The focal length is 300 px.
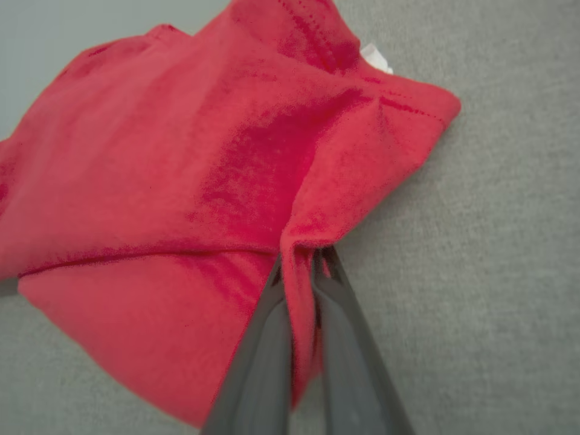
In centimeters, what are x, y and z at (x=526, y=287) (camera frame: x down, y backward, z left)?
(2.2, -9.2, -7.5)

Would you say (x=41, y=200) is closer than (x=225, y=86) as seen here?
No

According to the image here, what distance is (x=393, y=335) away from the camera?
10.3 cm

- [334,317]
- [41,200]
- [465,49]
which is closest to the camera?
[334,317]

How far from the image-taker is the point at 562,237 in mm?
93

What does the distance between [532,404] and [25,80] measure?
1167mm

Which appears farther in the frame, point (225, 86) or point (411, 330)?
point (225, 86)

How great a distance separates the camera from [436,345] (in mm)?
96

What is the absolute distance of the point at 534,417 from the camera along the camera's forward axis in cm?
8.0

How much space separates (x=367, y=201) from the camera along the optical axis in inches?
4.00

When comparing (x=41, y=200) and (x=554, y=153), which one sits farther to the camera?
(x=41, y=200)

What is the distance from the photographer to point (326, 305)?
0.239 feet

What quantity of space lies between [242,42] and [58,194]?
127 millimetres

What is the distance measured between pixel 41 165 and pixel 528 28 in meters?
0.27

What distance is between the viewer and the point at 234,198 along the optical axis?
0.12m

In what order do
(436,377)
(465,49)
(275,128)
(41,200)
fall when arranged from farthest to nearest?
(41,200) > (465,49) > (275,128) > (436,377)

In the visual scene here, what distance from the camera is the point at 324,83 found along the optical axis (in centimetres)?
12.1

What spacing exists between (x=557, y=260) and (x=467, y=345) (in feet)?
0.13

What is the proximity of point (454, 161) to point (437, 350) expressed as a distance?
7.2 cm

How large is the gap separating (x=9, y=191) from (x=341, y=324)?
248 millimetres

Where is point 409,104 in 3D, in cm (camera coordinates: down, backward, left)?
(-4.7, -12.3, -5.0)

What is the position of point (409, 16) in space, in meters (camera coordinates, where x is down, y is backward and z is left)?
(-0.119, -0.173, -0.071)

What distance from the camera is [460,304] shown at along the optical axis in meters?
0.10
